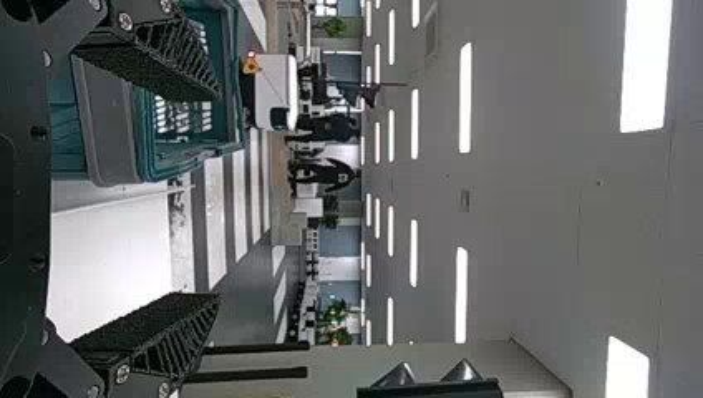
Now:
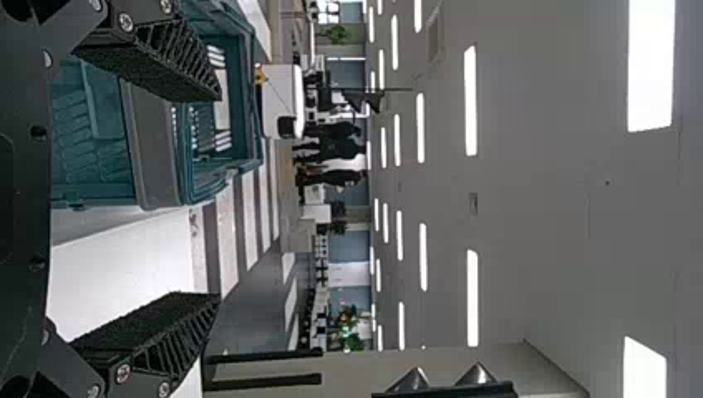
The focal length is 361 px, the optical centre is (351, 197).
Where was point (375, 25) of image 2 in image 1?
[372, 19]
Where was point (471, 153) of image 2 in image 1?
[465, 151]
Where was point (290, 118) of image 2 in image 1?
[284, 109]
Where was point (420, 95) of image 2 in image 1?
[415, 90]
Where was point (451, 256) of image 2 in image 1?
[442, 253]
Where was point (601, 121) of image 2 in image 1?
[594, 122]
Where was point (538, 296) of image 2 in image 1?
[526, 294]
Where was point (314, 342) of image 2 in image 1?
[302, 335]
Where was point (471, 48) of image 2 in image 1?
[468, 45]
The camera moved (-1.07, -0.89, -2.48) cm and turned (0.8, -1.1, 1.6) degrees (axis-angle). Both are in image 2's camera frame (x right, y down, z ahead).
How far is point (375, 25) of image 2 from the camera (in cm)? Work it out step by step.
Match in image 1: (372, 19)
Lens distortion: small
Without the rotation = (372, 19) rotated by (-0.8, 1.1, -1.6) degrees = (374, 24)
Parallax in x = 374 − 375 = -1 px, too small to triangulate
Estimated depth ≈ 998.9 cm
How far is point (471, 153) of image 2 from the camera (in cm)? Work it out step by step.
Match in image 1: (465, 151)
Lens distortion: small
Without the rotation = (465, 151) rotated by (-0.8, 1.1, -1.6) degrees = (471, 153)
Parallax in x = 471 − 471 = 0 px, too small to triangulate
Estimated depth ≈ 427.7 cm
